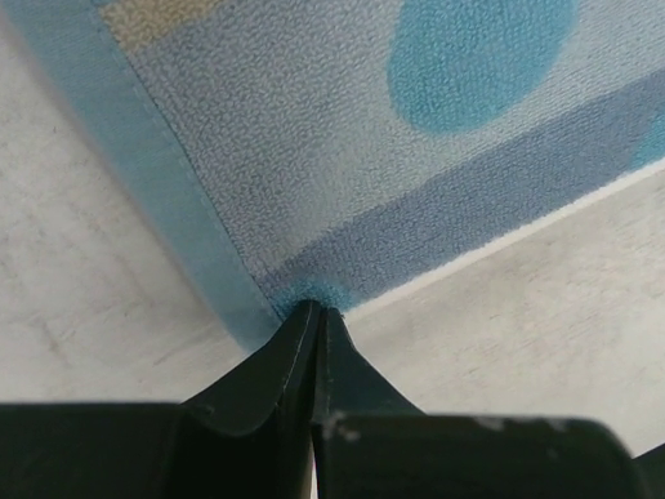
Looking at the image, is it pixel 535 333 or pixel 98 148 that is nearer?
pixel 98 148

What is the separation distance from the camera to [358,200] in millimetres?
132

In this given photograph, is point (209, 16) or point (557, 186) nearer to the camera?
point (209, 16)

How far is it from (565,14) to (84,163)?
0.369 feet

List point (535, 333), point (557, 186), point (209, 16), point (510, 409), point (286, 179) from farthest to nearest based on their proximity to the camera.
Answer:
point (510, 409), point (535, 333), point (557, 186), point (286, 179), point (209, 16)

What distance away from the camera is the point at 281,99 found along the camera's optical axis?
11.0 centimetres

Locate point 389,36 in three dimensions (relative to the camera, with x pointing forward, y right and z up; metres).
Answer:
(0.108, 0.012, 0.045)

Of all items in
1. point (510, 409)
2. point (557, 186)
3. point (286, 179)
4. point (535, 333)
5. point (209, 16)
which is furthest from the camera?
point (510, 409)

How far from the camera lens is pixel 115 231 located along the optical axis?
0.117m

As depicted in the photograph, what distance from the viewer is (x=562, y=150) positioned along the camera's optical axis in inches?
5.58

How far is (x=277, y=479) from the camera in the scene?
0.058 meters

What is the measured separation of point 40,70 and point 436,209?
98 millimetres

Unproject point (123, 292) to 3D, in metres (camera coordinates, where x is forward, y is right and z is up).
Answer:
(0.128, -0.053, -0.011)

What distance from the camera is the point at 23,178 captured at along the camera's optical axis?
0.104 metres

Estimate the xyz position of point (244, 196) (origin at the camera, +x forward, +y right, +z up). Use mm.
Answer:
(121, -21, 13)

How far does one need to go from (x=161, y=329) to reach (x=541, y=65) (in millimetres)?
120

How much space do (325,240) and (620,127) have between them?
0.090 m

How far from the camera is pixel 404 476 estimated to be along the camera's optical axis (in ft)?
0.099

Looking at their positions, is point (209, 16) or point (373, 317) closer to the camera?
point (209, 16)

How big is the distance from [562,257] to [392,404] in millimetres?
117

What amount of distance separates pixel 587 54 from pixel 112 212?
0.120 metres

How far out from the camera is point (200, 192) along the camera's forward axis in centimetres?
11.7

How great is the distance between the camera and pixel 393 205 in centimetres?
13.6
